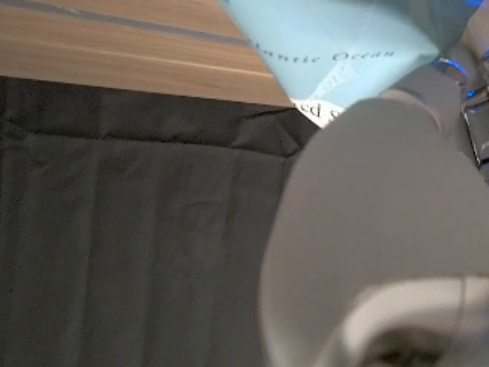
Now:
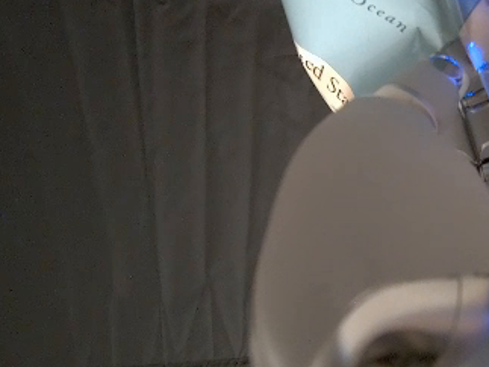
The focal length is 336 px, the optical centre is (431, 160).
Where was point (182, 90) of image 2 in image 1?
[57, 258]
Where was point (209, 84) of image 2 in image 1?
[95, 246]
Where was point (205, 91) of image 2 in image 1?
[88, 255]
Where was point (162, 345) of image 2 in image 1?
out of view
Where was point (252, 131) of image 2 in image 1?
[147, 293]
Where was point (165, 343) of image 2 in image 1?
out of view
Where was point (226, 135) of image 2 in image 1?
[112, 304]
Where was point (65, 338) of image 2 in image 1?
out of view
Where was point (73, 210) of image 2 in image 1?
out of view
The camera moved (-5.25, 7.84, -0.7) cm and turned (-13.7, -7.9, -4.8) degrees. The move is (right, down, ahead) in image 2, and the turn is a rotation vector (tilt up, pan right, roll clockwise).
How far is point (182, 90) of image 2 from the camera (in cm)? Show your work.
Match in image 1: (57, 258)
Lens distortion: small, but non-square pixels can throw off triangulation
Depth ≈ 64.0 cm
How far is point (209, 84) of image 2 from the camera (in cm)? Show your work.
Match in image 1: (95, 246)
Lens distortion: small, but non-square pixels can throw off triangulation
Depth ≈ 65.0 cm
